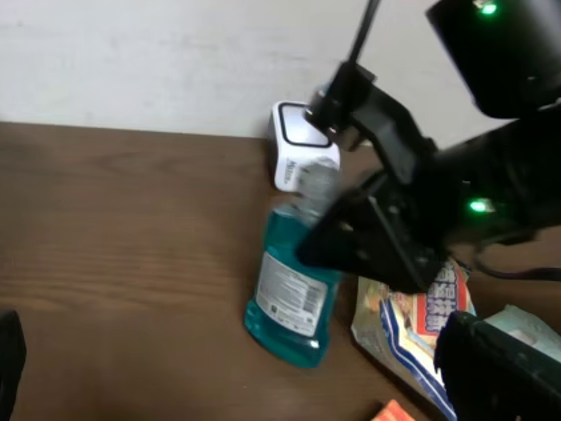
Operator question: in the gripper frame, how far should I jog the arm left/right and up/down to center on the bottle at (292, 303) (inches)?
The in-plane displacement from the gripper axis to the bottle at (292, 303) amounts to 2.0 inches to the right and 6.3 inches down.
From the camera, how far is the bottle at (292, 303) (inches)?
The bottle at (292, 303) has a depth from the camera of 13.3 inches.
